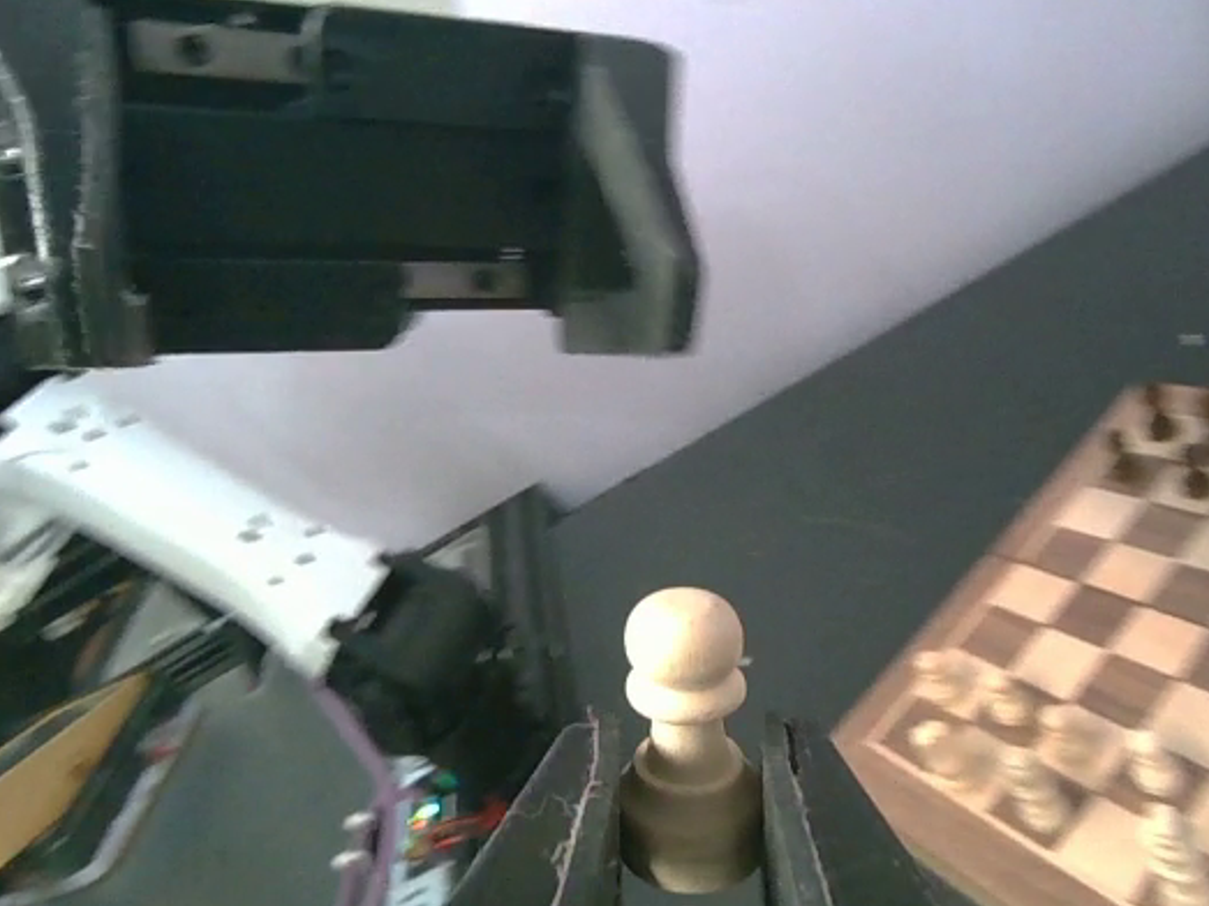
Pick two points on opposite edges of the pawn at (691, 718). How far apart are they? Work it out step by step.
Physical span ≈ 2.9 cm
Endpoints: (691, 588), (691, 893)
Apparent span = 893 − 588 = 305 px
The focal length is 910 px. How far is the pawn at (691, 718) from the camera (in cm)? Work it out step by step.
Depth = focal length × physical span ÷ apparent span = 910 × 2.9 ÷ 305 = 8.7 cm
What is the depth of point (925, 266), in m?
0.791
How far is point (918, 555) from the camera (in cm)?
52.2
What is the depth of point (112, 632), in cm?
106.4
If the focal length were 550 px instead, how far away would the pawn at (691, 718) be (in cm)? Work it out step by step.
Depth = focal length × physical span ÷ apparent span = 550 × 2.9 ÷ 305 = 5.2 cm
